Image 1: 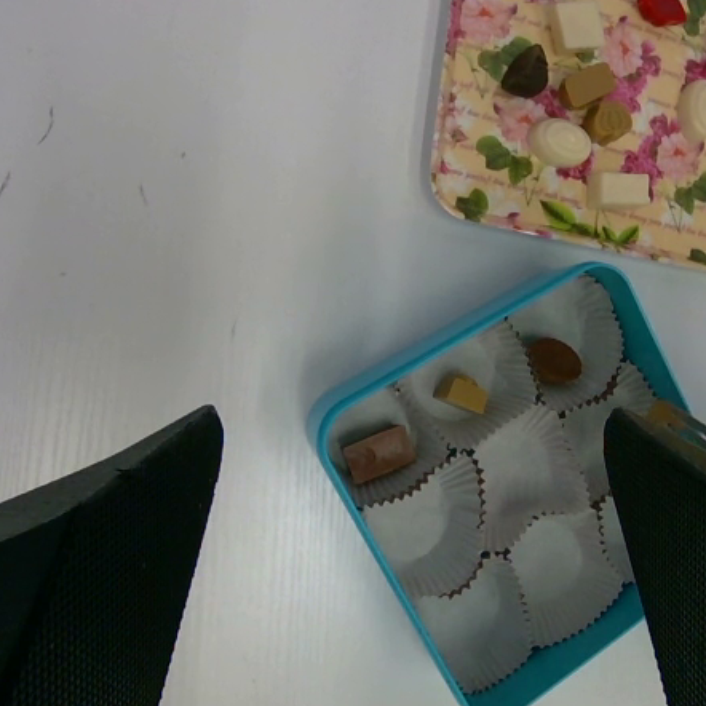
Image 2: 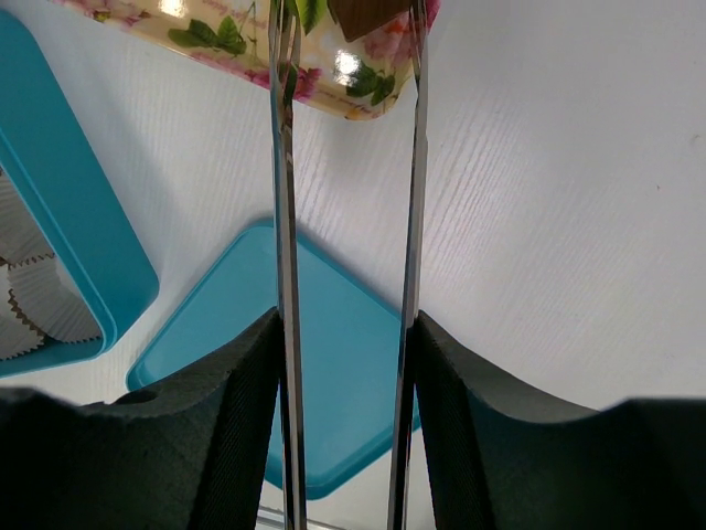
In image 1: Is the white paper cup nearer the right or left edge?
right
